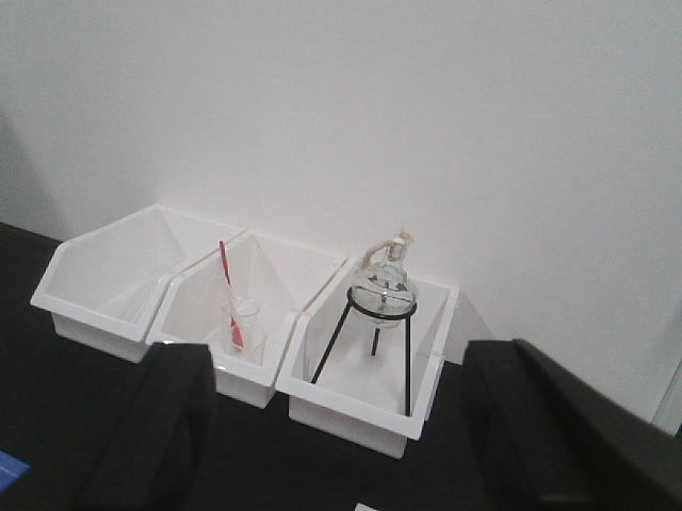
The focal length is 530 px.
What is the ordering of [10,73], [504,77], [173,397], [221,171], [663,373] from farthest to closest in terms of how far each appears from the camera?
[10,73] → [221,171] → [663,373] → [504,77] → [173,397]

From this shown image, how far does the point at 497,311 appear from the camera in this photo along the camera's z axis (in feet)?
2.312

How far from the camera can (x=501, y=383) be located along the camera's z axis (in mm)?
102

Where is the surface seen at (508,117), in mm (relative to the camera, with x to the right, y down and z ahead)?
(198, -147, 624)

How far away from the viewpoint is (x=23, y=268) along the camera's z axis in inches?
32.18

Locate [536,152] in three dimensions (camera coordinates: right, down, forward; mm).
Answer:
(232, -105, 626)

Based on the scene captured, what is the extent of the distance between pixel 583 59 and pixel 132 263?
63.8cm

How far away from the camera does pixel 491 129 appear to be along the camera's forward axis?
2.078ft

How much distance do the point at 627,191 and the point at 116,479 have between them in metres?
0.651

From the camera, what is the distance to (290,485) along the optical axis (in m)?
0.518

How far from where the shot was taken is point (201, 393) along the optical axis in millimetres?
108

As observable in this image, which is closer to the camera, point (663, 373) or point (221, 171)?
point (663, 373)

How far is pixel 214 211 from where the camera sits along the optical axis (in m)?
0.793

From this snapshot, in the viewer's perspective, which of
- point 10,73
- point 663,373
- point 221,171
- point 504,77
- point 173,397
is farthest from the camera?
point 10,73

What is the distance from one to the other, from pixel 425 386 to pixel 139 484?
0.487 metres

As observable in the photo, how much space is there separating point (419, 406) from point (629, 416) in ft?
1.533

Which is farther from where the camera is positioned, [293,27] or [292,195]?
[292,195]

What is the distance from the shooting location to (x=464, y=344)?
740mm

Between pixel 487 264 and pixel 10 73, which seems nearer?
pixel 487 264

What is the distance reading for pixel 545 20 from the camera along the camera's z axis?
0.580m

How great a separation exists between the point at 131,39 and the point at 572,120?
1.944ft

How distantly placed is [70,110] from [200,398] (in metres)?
0.837

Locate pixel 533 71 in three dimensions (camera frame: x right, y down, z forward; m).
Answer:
(0.218, -0.193, 0.600)
